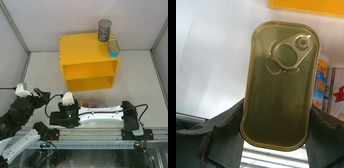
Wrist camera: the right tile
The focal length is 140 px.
Question: Camera-to-gold-lidded tin seen at column 282, row 81 range?
A. 4.3 inches
B. 36.9 inches
C. 8.8 inches
D. 18.1 inches
Answer: A

Question: What's the span of the gold-lidded tin seen at column 282, row 81 along its longest direction?
A. 4.0 inches
B. 14.6 inches
C. 7.6 inches
Answer: A

Question: How broad is the gold-lidded tin seen at column 282, row 81?
A. 1.5 inches
B. 2.1 inches
Answer: B

